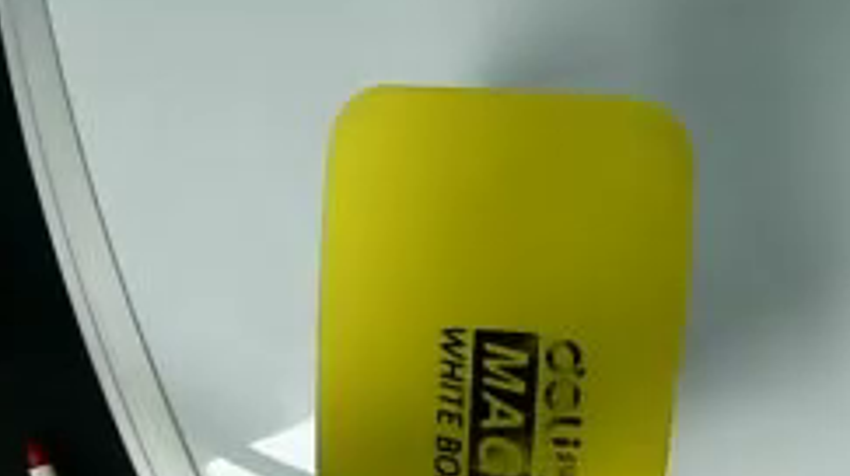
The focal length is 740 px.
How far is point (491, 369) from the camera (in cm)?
8.7
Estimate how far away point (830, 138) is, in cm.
17.8
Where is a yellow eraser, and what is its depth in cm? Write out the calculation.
Location: (505, 229)
Edge pixels: (321, 435), (667, 450)
Apparent size = √((667 − 321)² + (450 − 435)²) = 346 px
True size ≈ 4.3 cm
Distance from the camera = focal length × true size ÷ apparent size = 740 × 4.3 ÷ 346 = 9.2 cm
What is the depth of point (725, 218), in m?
0.177
